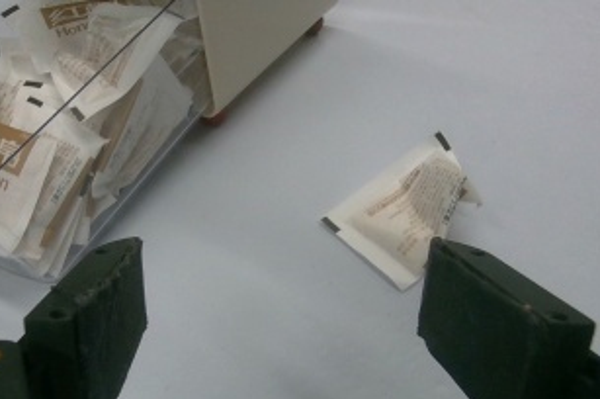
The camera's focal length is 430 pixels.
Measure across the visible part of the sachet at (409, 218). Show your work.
Physical size ≈ 5.0 cm
Endpoints: (361, 255), (466, 176)
Size in the image = √((466 − 361)² + (255 − 176)²) = 131 px
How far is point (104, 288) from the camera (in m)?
0.077
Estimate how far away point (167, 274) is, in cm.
18.2
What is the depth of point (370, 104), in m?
0.246
